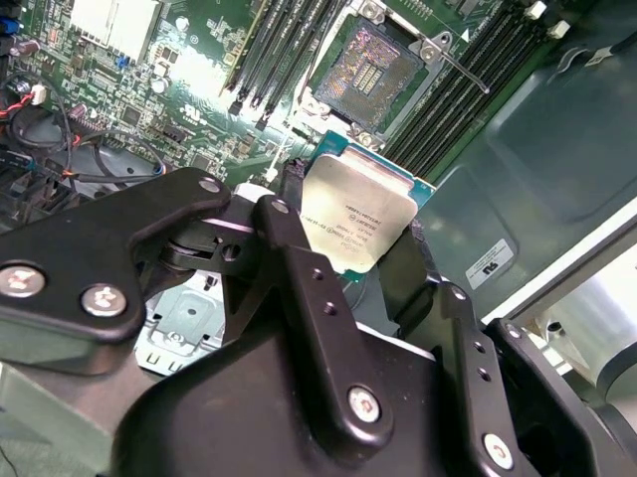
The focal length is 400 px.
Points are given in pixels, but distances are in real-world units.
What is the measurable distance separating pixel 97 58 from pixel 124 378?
0.276 metres

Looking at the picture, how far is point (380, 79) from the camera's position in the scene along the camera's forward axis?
0.266 metres

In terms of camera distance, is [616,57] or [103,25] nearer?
[616,57]

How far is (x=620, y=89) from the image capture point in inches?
7.73

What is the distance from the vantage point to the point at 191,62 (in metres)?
0.265

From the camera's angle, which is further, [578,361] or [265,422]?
[578,361]

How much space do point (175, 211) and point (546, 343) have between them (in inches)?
16.71

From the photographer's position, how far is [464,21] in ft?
0.807

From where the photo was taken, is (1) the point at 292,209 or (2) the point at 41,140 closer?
(1) the point at 292,209

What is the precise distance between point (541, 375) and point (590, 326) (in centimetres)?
30.0

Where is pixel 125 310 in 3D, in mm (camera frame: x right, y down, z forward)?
(-30, 12, 62)

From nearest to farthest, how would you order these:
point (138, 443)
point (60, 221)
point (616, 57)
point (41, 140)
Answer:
point (138, 443), point (60, 221), point (616, 57), point (41, 140)

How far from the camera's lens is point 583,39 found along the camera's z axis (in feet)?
0.773

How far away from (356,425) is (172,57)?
275 millimetres

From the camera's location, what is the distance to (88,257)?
0.067m

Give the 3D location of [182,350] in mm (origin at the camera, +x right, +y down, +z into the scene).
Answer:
(-107, 90, 311)

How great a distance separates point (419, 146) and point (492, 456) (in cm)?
25.4

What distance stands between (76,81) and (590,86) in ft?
1.076

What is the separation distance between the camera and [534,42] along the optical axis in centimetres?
25.0

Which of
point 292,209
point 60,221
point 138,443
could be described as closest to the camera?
point 138,443

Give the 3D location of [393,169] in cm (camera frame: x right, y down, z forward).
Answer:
(2.8, -2.5, 14.6)

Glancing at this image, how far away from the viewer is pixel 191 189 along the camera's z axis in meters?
0.100

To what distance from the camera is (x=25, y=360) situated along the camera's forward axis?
0.185ft
